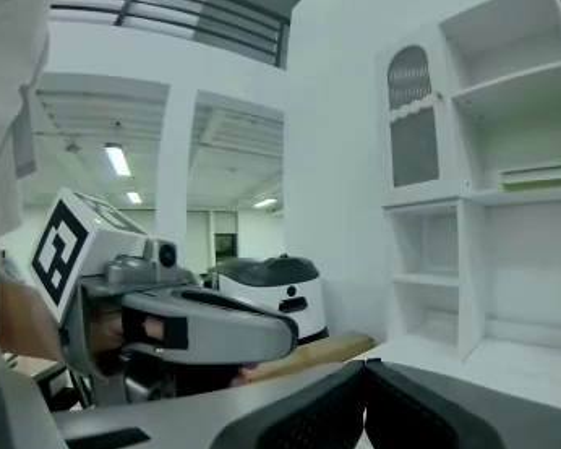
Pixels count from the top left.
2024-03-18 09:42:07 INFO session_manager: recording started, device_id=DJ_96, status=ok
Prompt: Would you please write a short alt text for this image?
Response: A grey handheld gripper with a marker cube in a bright room beside a white cabinet.

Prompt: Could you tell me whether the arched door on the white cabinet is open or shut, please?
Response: It appears to be shut.

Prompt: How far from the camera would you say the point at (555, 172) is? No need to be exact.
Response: 12 inches

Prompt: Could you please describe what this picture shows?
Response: A person's hand is operating a grey handheld gripper device with a black-and-white marker cube on it, in a white room with a shelving cabinet on the right and a white appliance with a dark lid in the background.

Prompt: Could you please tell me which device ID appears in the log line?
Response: DJ_96

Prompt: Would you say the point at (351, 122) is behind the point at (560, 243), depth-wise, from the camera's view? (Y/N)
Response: Y

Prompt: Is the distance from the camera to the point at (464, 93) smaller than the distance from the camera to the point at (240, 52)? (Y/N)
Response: Y

